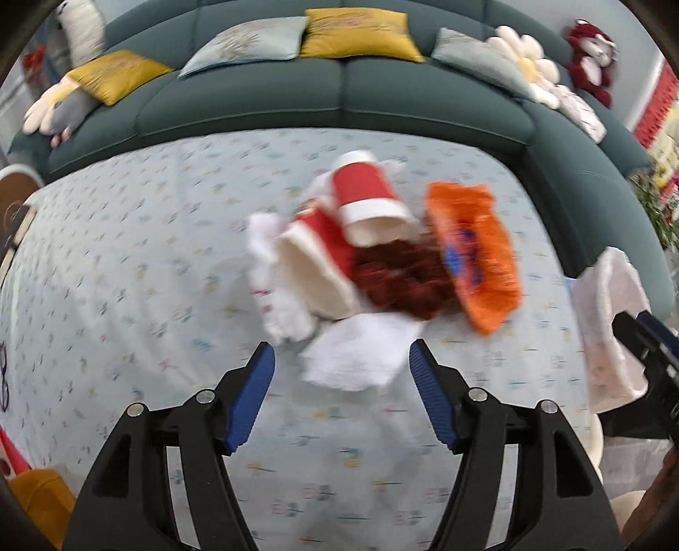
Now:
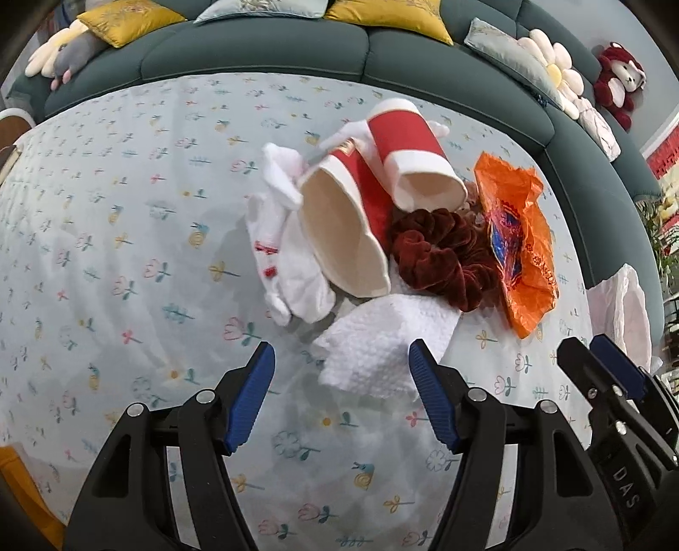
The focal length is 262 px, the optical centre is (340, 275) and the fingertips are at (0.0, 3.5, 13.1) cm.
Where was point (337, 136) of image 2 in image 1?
[310, 190]
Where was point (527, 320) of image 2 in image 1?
[491, 320]
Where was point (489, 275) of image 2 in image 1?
[446, 287]
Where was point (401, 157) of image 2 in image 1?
[353, 208]
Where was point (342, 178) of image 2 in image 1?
[305, 237]
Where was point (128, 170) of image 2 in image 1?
[146, 233]
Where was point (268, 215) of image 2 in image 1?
[261, 266]
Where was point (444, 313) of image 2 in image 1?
[406, 324]
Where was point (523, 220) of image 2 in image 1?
[478, 233]
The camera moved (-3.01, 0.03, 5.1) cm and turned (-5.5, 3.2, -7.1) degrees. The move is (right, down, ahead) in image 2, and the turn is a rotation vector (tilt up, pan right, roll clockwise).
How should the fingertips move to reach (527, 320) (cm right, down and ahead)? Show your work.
In image 1: (491, 320)
Lens distortion: too large to triangulate
Depth by eye ≈ 16.7 cm
Right of the camera ≈ 14.9 cm
Down from the camera ≈ 3.5 cm
From the fingertips = (right, down, depth) - fingertips = (14.9, 3.5, 16.7) - (0.0, 3.5, 13.1) = (14.9, 0.0, 3.6) cm
Would closing now pinch that exact spot? no
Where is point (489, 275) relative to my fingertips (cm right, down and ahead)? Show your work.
In image 1: (446, 287)
Lens distortion: too large to triangulate
Depth by eye ≈ 16.6 cm
Right of the camera ≈ 10.7 cm
Down from the camera ≈ 0.0 cm
From the fingertips = (right, down, depth) - fingertips = (10.7, 0.0, 16.6) - (0.0, 3.5, 13.1) = (10.7, -3.5, 3.5) cm
Would closing now pinch that exact spot? no
